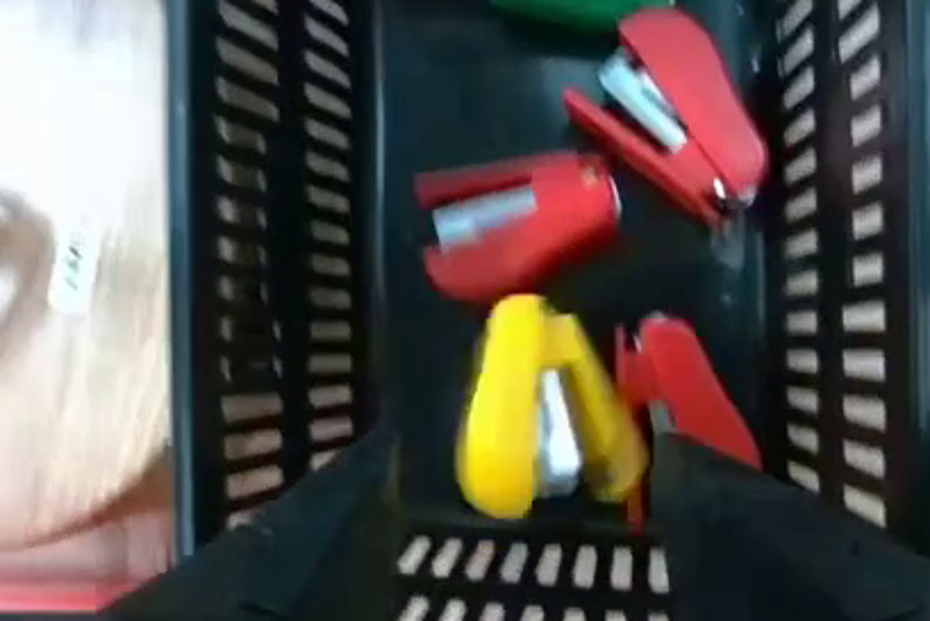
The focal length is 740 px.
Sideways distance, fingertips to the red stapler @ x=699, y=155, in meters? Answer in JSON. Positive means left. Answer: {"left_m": -0.032}
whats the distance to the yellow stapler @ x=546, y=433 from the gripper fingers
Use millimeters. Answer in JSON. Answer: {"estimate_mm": 21}
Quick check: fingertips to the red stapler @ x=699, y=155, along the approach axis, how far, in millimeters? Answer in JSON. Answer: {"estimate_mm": 41}
